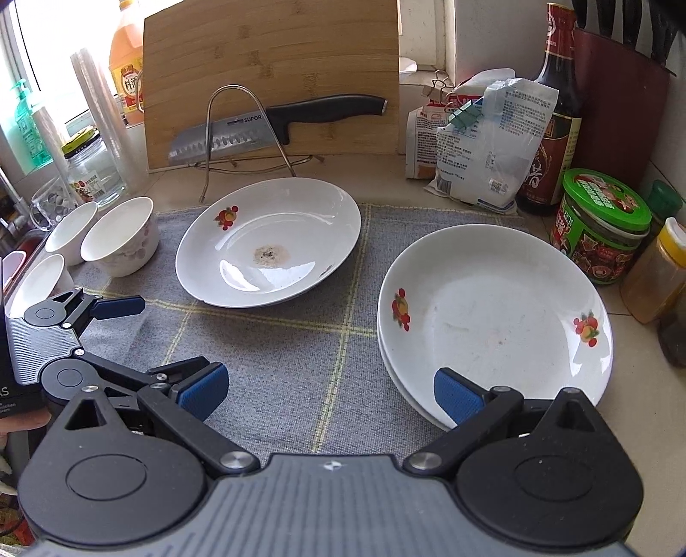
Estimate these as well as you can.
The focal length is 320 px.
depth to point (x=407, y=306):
0.229 m.
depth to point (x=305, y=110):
0.296 m.
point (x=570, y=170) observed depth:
0.240 m.
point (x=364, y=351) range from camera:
0.235 m.
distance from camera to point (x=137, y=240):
0.296 m.
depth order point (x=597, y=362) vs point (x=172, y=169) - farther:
Point (x=172, y=169).
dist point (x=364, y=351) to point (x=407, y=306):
0.046 m.
